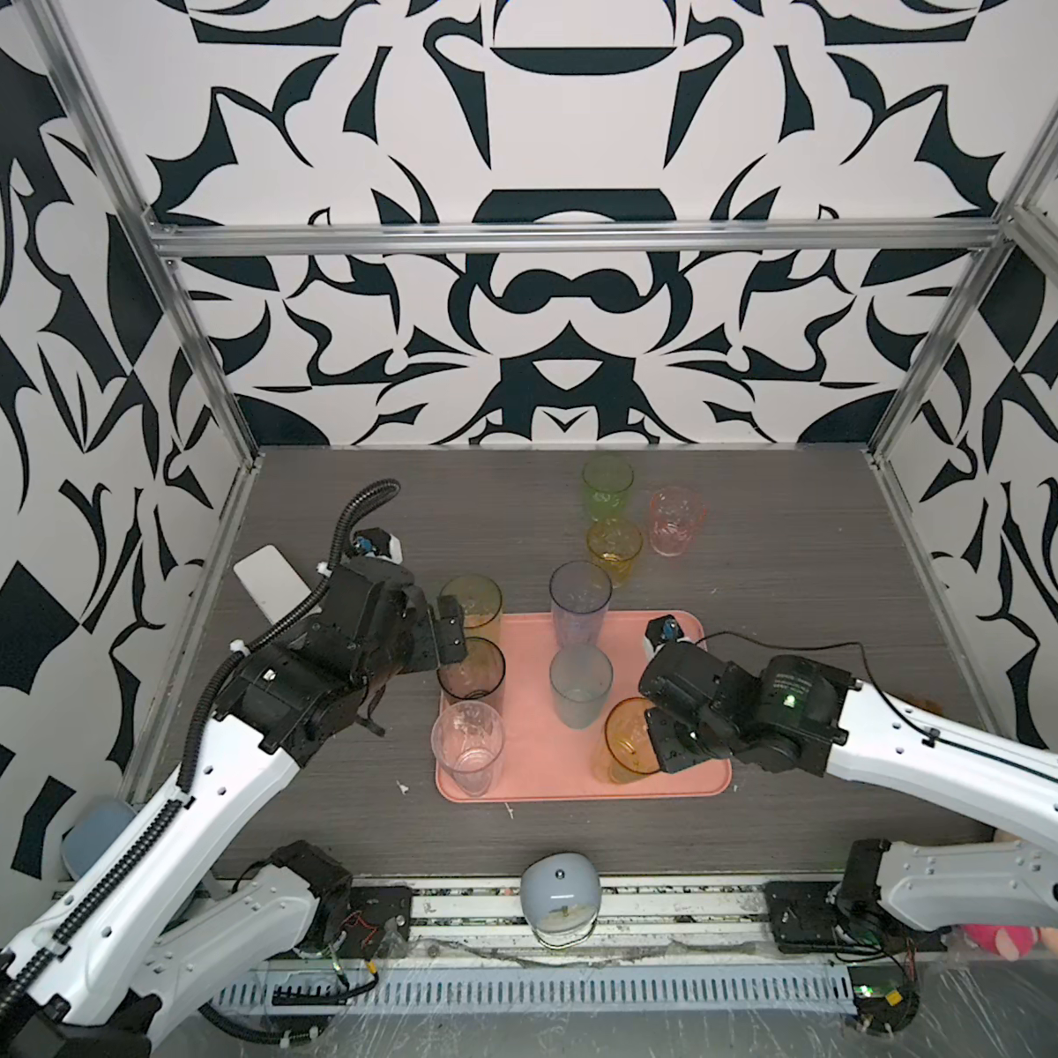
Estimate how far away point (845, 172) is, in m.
0.905
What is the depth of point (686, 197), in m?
0.940
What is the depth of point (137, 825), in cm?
43.3
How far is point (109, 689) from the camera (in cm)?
90.4
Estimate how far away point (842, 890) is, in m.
0.678
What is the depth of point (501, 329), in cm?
109.8
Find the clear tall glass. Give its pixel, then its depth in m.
(468, 735), 0.828 m
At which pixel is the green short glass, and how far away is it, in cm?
(608, 478), 107.7 cm
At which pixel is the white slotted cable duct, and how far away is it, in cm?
(614, 986), 71.7 cm
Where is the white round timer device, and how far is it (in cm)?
(562, 891), 69.8 cm
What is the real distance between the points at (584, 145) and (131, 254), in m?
0.654
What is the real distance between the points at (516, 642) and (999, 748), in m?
0.637
